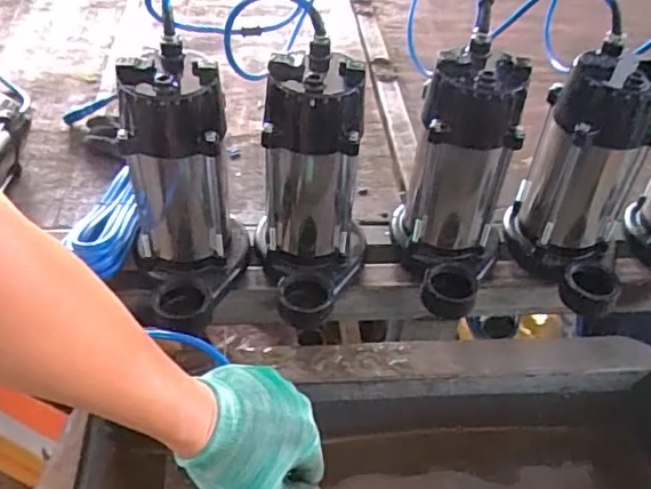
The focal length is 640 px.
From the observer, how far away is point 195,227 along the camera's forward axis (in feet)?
2.47

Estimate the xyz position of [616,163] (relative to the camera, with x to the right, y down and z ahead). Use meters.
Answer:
(0.281, -0.078, 0.622)

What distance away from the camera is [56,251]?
0.33 meters

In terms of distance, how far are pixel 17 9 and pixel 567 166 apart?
0.97 meters

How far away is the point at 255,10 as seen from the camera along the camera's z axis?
112.6 cm

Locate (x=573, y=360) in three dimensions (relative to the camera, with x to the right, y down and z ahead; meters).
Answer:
(0.242, 0.113, 0.633)

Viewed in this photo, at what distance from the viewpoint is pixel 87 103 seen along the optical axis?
0.90 m

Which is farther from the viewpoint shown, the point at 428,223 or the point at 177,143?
the point at 428,223

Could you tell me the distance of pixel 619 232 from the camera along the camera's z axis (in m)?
0.75

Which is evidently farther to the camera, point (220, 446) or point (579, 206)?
point (579, 206)

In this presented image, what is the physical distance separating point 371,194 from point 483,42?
0.26 metres

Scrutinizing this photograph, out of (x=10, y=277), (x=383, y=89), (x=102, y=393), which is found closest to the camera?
(x=10, y=277)

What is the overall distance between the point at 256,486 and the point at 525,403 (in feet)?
1.03

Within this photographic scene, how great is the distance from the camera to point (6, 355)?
32.4cm

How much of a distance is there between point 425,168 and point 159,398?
1.114 ft

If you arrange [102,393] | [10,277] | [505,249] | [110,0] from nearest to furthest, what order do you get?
[10,277], [102,393], [505,249], [110,0]

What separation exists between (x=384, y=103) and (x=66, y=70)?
49.3 cm

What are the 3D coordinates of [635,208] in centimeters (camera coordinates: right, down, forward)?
(36.6, -4.3, 76.1)

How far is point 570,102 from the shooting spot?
60.3 cm

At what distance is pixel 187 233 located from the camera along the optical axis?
2.481 ft

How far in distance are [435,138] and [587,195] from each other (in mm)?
182

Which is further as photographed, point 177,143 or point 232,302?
point 232,302

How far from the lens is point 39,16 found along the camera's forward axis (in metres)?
1.08
